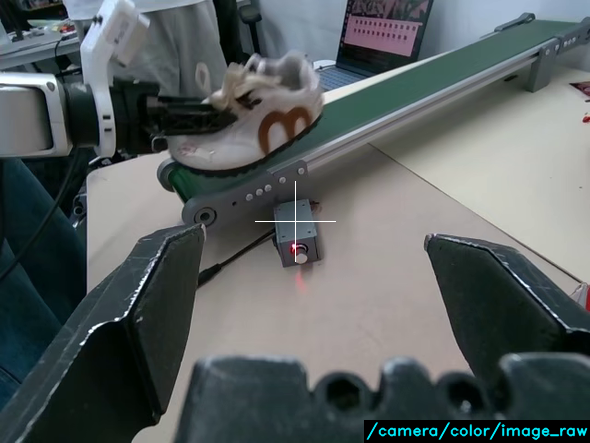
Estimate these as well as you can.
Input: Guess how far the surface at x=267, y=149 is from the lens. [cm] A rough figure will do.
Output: 35
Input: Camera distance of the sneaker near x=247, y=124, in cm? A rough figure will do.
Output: 33
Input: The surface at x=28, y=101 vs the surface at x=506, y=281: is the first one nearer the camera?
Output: no
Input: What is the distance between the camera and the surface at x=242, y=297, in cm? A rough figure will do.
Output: 32
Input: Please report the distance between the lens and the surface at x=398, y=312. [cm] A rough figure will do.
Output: 29
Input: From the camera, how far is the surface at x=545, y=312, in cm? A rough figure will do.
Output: 6
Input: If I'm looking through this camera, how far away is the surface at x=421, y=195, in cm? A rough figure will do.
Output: 40
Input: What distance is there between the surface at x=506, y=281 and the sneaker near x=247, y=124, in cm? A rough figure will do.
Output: 29
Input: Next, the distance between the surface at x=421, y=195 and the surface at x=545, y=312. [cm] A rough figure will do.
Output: 35
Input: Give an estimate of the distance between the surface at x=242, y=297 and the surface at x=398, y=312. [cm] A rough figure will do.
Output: 13
